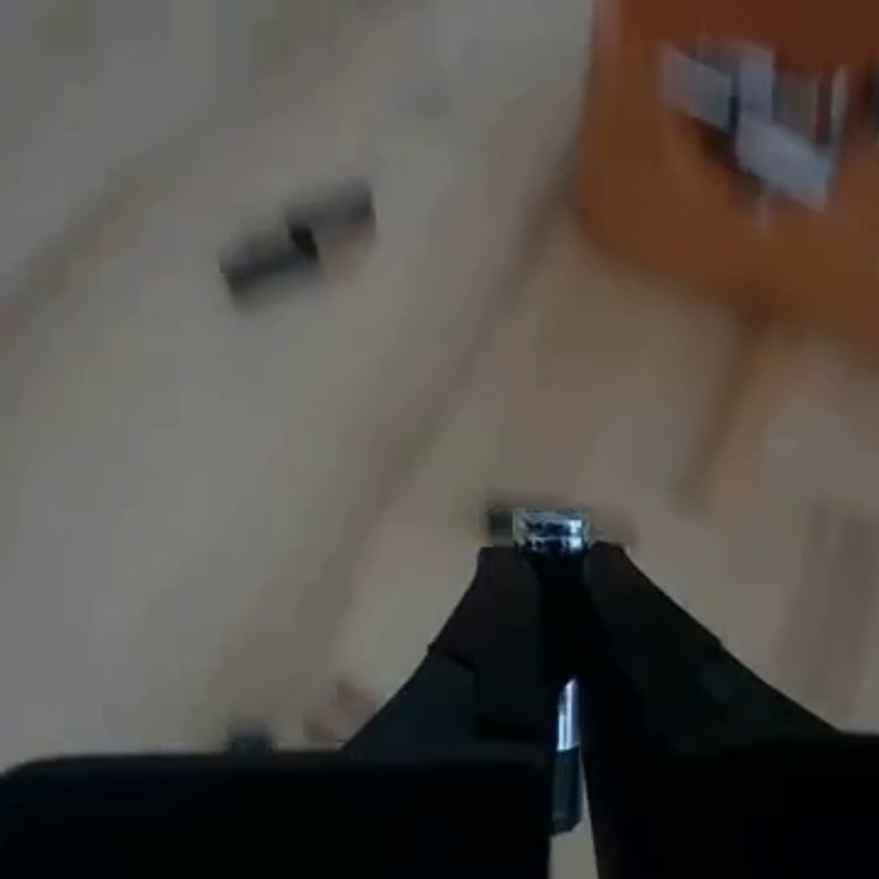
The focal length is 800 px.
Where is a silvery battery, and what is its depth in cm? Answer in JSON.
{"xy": [782, 157], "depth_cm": 28.6}
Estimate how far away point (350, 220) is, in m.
0.26
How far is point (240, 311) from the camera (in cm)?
24.8
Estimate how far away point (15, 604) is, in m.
0.20
